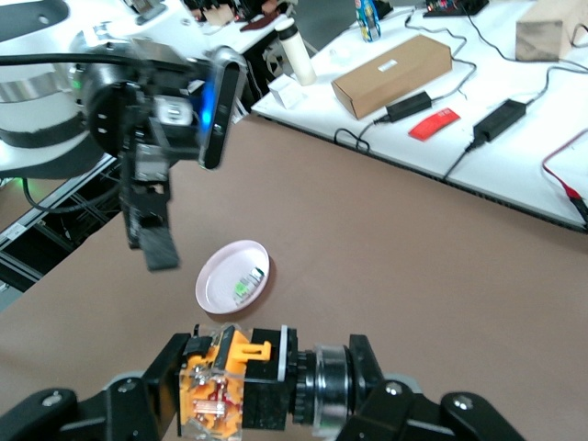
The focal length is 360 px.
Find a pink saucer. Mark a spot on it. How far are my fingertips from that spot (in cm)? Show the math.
Where the fingertips would meet: pixel (272, 351), depth ≈ 16.4 cm
Pink saucer: pixel (220, 286), depth ≈ 79.9 cm
Forward = object depth − fingertip depth = 79.9 − 16.4 = 63.5 cm
Right of the fingertips ≈ -15.8 cm
Down from the fingertips ≈ 8.5 cm
Total distance = √(forward² + right² + down²) = √(63.5² + (-15.8)² + 8.5²) = 66.0 cm
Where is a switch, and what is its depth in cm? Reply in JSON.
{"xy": [237, 385], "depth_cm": 12.6}
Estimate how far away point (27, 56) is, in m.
0.231
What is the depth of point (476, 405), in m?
0.101
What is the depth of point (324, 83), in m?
1.239
